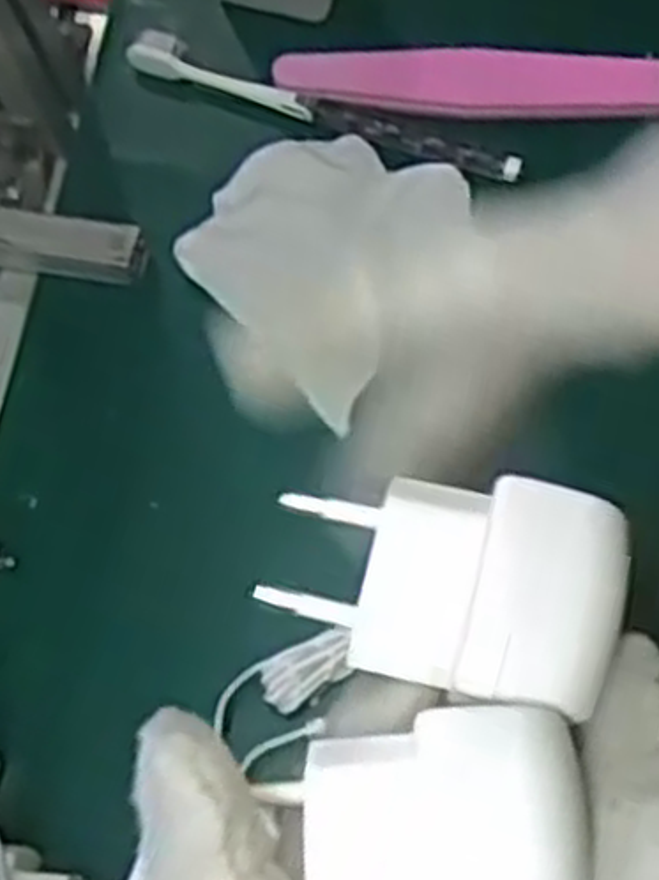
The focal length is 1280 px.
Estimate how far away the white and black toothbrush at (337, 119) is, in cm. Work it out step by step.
Opposite edges: (128, 45), (513, 180)
Physical span across the line of sight ~ 18.3 cm
Apparent span = sqrt((513 - 128)**2 + (180 - 45)**2) = 408 px
Distance from the camera = focal length * physical span / apparent span = 1280 * 18.3 / 408 = 57.4 cm
